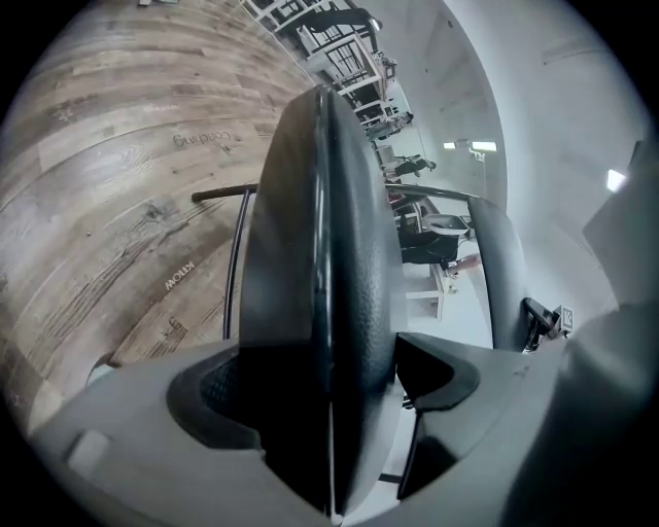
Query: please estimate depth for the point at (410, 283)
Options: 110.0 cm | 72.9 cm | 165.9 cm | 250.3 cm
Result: 250.3 cm
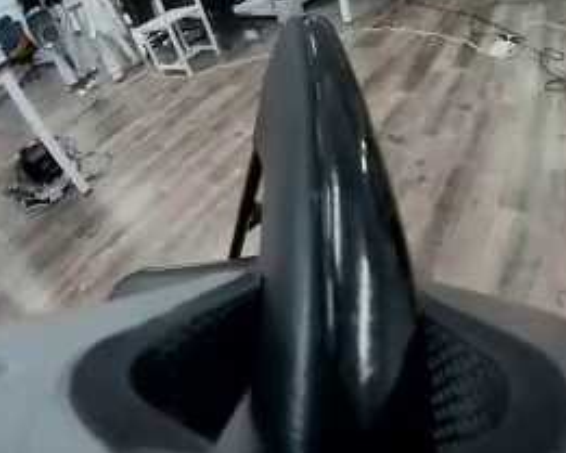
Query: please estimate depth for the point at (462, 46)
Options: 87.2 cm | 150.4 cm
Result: 150.4 cm
